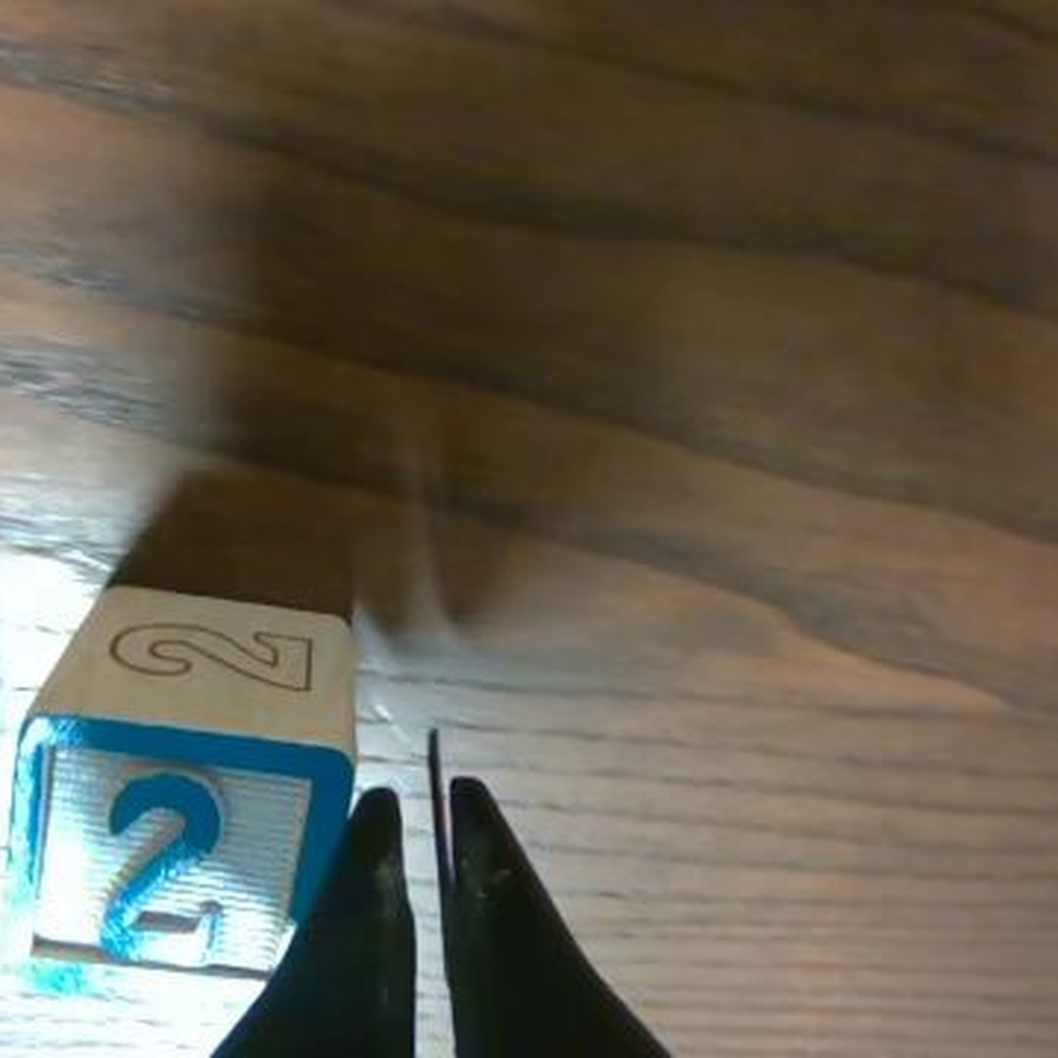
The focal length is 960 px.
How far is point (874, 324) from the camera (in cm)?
10.8
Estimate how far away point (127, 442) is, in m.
0.10
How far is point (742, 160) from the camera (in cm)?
10.2
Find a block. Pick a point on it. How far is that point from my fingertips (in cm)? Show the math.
Where the fingertips would meet: at (400, 875), depth: about 9.5 cm
Block: at (186, 736), depth: about 8.6 cm
Ahead = object depth - fingertip depth = 8.6 - 9.5 = -0.9 cm
Right of the fingertips: about -1.9 cm
Down from the fingertips: about -1.6 cm
Distance = sqrt(ahead^2 + right^2 + down^2) = sqrt((-0.9)^2 + (-1.9)^2 + (-1.6)^2) = 2.6 cm
